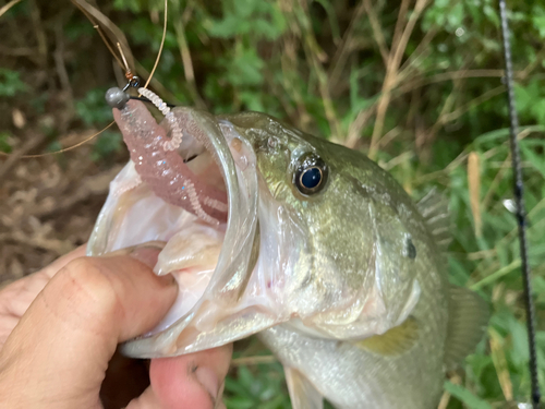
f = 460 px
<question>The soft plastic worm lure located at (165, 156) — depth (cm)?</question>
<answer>14.1</answer>
